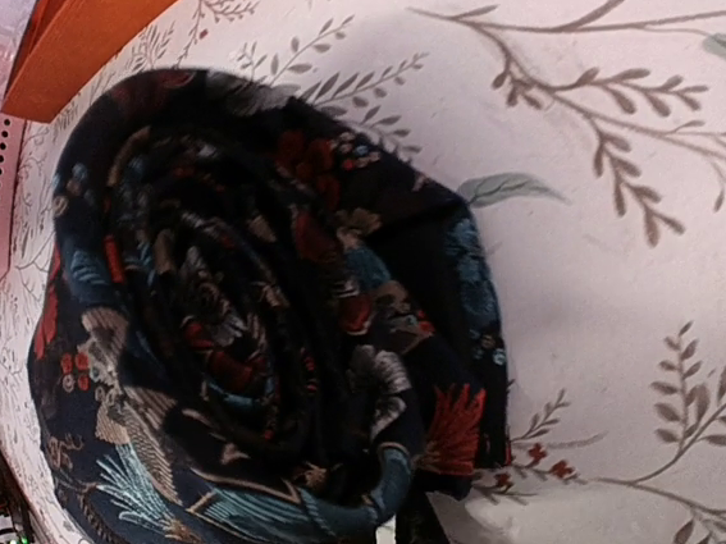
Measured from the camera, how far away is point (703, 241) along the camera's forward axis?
2.57 inches

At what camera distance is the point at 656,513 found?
0.213ft

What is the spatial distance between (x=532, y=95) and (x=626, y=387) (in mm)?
65

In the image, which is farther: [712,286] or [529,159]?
[529,159]

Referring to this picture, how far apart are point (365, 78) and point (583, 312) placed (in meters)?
0.081

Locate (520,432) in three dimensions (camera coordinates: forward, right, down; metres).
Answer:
(0.083, 0.033, 0.033)

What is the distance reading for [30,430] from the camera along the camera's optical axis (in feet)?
0.938

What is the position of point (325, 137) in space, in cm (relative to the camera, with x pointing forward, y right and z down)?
(9.1, -0.8, -2.9)

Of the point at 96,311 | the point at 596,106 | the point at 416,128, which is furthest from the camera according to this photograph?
the point at 416,128

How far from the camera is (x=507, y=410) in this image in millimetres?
85

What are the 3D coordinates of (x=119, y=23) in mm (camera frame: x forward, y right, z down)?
(192, -138, -138)

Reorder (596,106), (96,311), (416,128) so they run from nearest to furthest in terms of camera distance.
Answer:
1. (96,311)
2. (596,106)
3. (416,128)

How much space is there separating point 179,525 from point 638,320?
8.7cm

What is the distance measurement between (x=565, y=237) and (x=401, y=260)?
35 mm

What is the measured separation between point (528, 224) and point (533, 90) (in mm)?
31

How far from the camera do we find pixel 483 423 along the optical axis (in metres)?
0.084

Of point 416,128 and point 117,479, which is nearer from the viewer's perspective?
point 117,479

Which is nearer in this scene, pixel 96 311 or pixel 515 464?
pixel 96 311

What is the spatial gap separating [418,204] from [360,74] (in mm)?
47

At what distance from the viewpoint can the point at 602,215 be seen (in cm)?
7.7

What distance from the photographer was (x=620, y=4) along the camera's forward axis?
2.92 inches

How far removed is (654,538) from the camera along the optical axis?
6.4 cm

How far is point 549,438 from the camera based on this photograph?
3.13 inches
